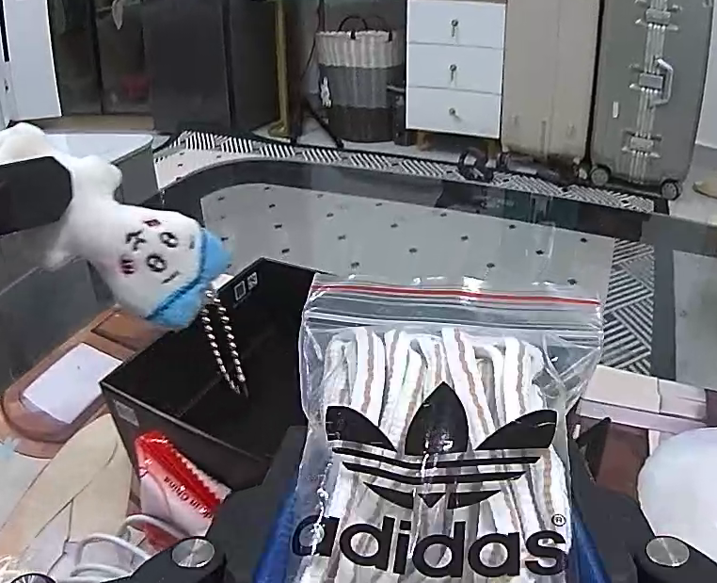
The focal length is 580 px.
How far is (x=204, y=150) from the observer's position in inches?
86.43

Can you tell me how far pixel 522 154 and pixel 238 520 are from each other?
6.323 feet

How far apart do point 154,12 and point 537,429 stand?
257.6 cm

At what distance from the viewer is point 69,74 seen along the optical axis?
268.2cm

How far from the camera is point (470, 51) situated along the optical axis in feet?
5.797

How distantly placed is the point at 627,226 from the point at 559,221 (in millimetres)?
71

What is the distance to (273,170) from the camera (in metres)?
0.685

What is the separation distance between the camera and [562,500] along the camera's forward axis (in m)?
0.091

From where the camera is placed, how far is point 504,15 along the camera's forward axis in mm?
1659

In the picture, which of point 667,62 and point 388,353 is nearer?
point 388,353

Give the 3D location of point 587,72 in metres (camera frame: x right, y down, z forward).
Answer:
(0.700, -0.694, 1.615)

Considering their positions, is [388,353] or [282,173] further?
[282,173]

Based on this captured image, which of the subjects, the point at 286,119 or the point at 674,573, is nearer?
the point at 674,573

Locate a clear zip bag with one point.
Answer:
(449,477)

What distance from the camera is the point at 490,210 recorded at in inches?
22.93

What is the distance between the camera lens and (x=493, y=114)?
72.70 inches

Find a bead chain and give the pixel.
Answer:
[226,351]

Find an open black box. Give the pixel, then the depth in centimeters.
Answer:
[204, 403], 27.0 centimeters

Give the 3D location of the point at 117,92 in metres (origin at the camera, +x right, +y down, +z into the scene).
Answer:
(-1.225, -0.979, 2.590)

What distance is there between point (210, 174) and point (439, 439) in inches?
24.73
